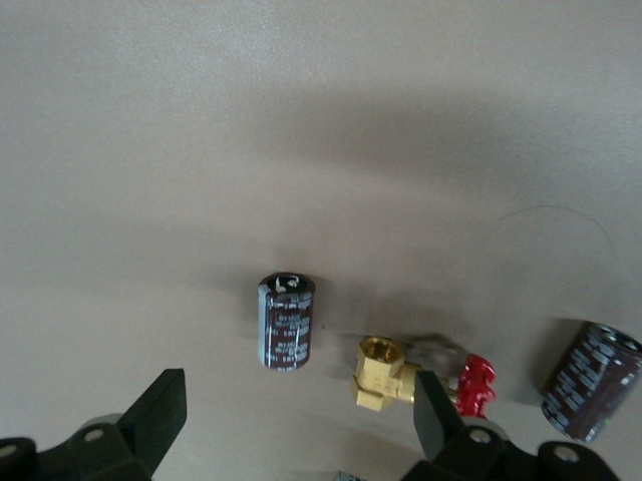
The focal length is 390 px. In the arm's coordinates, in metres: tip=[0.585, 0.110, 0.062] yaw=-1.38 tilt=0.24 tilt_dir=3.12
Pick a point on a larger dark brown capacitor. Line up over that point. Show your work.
Larger dark brown capacitor: pixel (592, 381)
Spot straight below the gripper: (309, 334)
Offset right in the image: about 0.153 m
Offset up in the image: about -0.030 m
Image right, in the arm's axes = (cos(yaw), sin(yaw)) = (cos(-1.38), sin(-1.38)) = (0.190, -0.982)
Image up, in the arm's axes = (-sin(yaw), cos(yaw)) = (0.982, 0.190)
Move = offset right * image right + offset up * image up = 0.153 * (0.190, -0.982) + (-0.030) * (0.982, 0.190) = (0.000, -0.156) m
Goal = tip + move = (0.585, 0.110) + (0.000, -0.156) = (0.585, -0.046) m
Length of the move = sqrt(0.000^2 + (-0.156)^2) = 0.156 m
Already lined up (within 0.02 m)? 0.156 >= 0.02, so no
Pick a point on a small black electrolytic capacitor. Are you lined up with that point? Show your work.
Small black electrolytic capacitor: pixel (287, 322)
Spot straight below the gripper: (309, 334)
Offset right in the image: about -0.010 m
Offset up in the image: about 0.010 m
Image right, in the arm's axes = (cos(yaw), sin(yaw)) = (cos(-1.38), sin(-1.38)) = (0.190, -0.982)
Image up, in the arm's axes = (-sin(yaw), cos(yaw)) = (0.982, 0.190)
Move = offset right * image right + offset up * image up = -0.010 * (0.190, -0.982) + 0.010 * (0.982, 0.190) = (0.008, 0.012) m
Goal = tip + move = (0.585, 0.110) + (0.008, 0.012) = (0.593, 0.122) m
Length of the move = sqrt(0.008^2 + 0.012^2) = 0.014 m
Lined up (within 0.02 m)? 0.014 < 0.02, so yes
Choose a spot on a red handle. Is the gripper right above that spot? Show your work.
Red handle: pixel (475, 385)
Spot straight below the gripper: (309, 334)
Offset right in the image: about 0.085 m
Offset up in the image: about -0.023 m
Image right, in the arm's axes = (cos(yaw), sin(yaw)) = (cos(-1.38), sin(-1.38)) = (0.190, -0.982)
Image up, in the arm's axes = (-sin(yaw), cos(yaw)) = (0.982, 0.190)
Move = offset right * image right + offset up * image up = 0.085 * (0.190, -0.982) + (-0.023) * (0.982, 0.190) = (-0.006, -0.088) m
Goal = tip + move = (0.585, 0.110) + (-0.006, -0.088) = (0.579, 0.022) m
Length of the move = sqrt((-0.006)^2 + (-0.088)^2) = 0.088 m
Lined up (within 0.02 m)? 0.088 >= 0.02, so no
